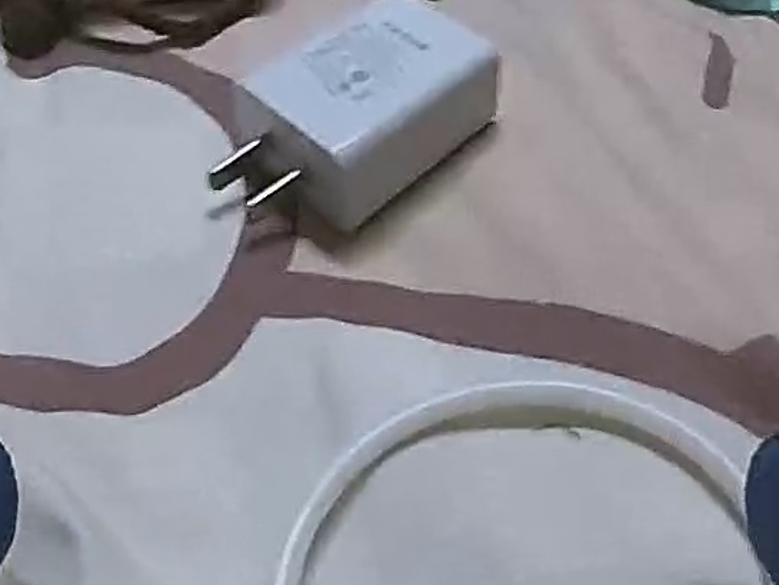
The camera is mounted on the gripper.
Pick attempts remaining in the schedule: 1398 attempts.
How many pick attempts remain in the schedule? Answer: 1398 attempts
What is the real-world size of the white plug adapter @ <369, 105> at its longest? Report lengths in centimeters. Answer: Probably 5.7 cm.
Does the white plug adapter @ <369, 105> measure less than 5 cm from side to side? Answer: Yes
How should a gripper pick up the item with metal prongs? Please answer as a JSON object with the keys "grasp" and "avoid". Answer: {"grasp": "opposite sides of the white plastic body", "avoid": "pressing on or bending the metal prongs"}
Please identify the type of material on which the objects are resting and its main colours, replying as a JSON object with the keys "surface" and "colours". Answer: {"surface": "patterned fabric", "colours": ["beige", "off-white", "brown"]}
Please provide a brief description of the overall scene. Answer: A white power adapter with two exposed metal prongs lies on a patterned cloth with pale areas separated by thick brown lines. A white, curved, band-like object arches across the lower part of the view. Dark blue shapes are partly visible at the left and right edges, and a brown tangled item is in the upper left corner.
